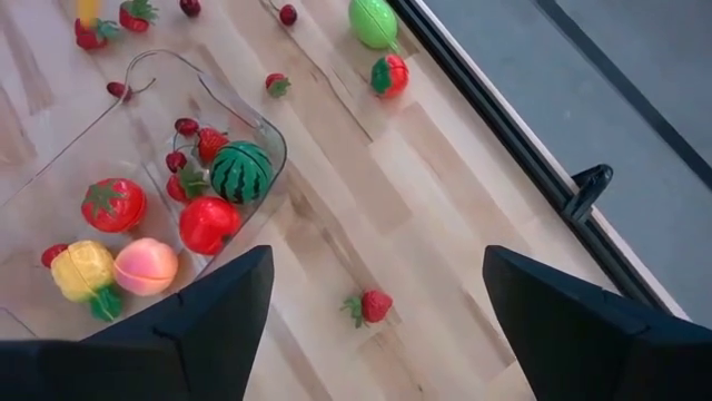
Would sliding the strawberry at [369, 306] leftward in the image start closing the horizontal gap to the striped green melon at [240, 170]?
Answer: yes
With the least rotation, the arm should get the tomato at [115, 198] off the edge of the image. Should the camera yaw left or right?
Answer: right
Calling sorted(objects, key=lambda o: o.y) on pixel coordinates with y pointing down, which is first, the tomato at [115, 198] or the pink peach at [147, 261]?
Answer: the tomato
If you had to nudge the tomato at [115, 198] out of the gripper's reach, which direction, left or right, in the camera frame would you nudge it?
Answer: left
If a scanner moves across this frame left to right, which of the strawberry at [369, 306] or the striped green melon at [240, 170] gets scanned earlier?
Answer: the striped green melon
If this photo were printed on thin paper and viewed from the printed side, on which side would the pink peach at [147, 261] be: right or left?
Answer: left
